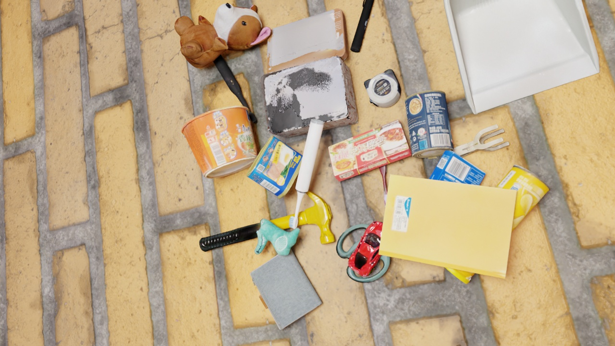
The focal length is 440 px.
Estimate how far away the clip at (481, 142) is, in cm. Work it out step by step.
Opposite edges: (453, 149), (504, 131)
Actual span ≈ 9.6 cm
Apparent span = √((504 − 453)² + (149 − 131)²) = 54 px
Depth = focal length × actual span / apparent span = 440 × 9.6 / 54 = 78.2 cm
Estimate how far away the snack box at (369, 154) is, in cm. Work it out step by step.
Opposite edges: (331, 165), (406, 138)
Actual span ≈ 15.6 cm
Apparent span = √((406 − 331)² + (165 − 138)²) = 80 px
Depth = focal length × actual span / apparent span = 440 × 15.6 / 80 = 85.8 cm
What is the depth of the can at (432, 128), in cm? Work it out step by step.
Opposite edges: (423, 91), (433, 158)
Actual span ≈ 12.4 cm
Apparent span = √((433 − 423)² + (158 − 91)²) = 68 px
Depth = focal length × actual span / apparent span = 440 × 12.4 / 68 = 80.2 cm
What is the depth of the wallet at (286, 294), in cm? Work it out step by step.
Opposite edges: (268, 261), (301, 317)
Actual span ≈ 13.2 cm
Apparent span = √((301 − 268)² + (317 − 261)²) = 65 px
Depth = focal length × actual span / apparent span = 440 × 13.2 / 65 = 89.4 cm
